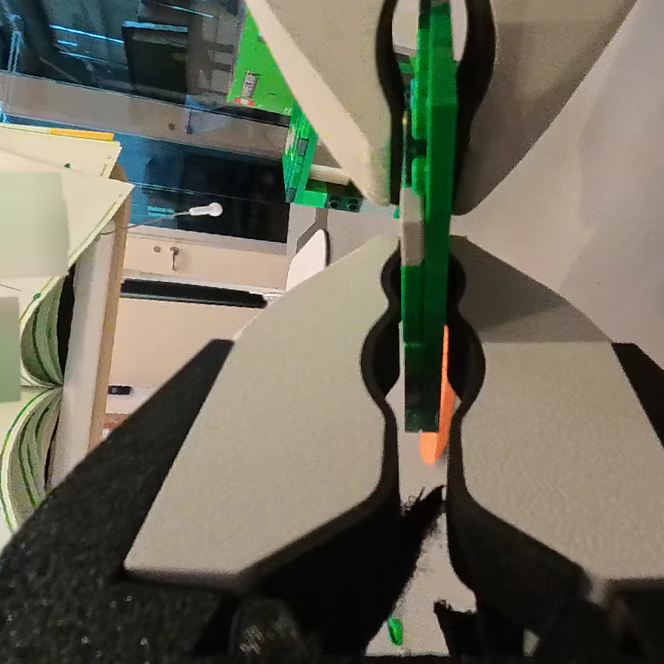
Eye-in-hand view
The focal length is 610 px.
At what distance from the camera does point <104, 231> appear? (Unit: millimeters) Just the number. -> 464
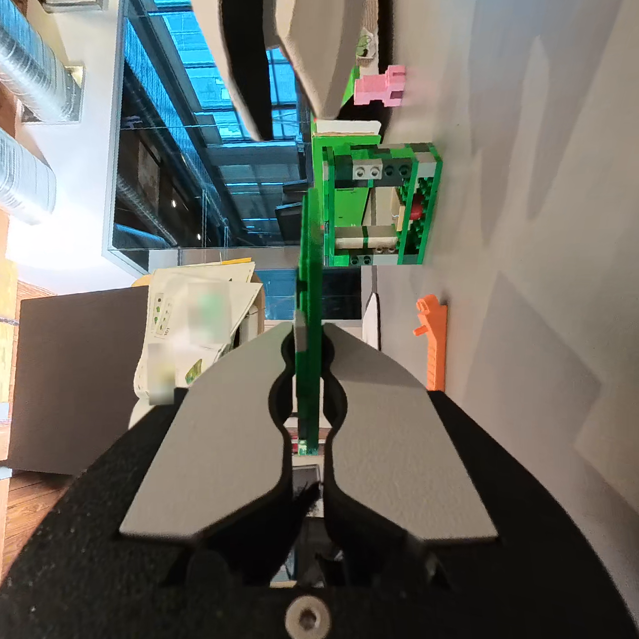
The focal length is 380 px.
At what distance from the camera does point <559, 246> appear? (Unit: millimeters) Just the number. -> 110
